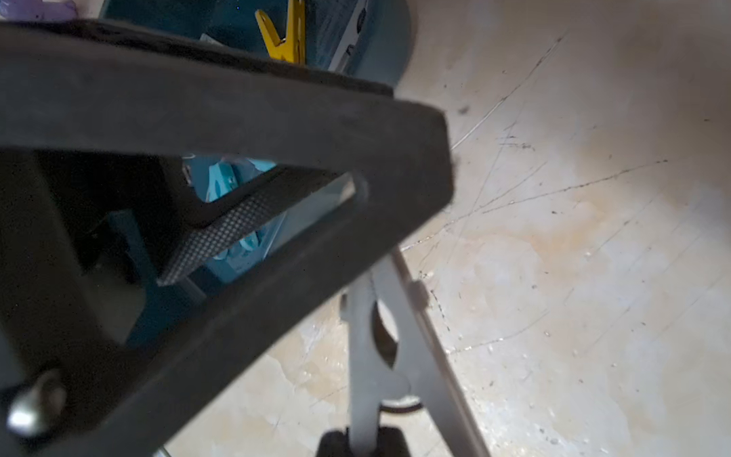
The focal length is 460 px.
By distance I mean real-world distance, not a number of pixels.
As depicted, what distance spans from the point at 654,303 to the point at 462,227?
0.09 metres

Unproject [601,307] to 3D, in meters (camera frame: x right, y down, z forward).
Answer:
(0.103, 0.032, 0.203)

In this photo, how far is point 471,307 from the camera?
0.23m

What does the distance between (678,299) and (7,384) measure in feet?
0.72

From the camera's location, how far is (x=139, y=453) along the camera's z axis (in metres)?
0.06

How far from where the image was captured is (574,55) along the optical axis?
204 mm

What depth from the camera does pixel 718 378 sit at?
18.6 centimetres

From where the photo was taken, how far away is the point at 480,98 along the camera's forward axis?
8.78 inches

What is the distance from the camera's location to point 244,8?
0.917 ft

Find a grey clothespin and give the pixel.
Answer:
[397,341]

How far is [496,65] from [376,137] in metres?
0.17

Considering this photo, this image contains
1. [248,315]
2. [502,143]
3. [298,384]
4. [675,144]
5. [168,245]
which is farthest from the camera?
[298,384]

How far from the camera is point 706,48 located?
0.18 metres

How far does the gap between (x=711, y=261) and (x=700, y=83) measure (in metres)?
0.07

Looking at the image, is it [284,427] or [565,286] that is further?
[284,427]

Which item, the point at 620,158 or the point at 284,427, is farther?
the point at 284,427

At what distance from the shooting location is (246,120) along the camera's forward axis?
2.33 inches

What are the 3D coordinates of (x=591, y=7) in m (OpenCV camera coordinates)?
(0.100, -0.091, 0.200)
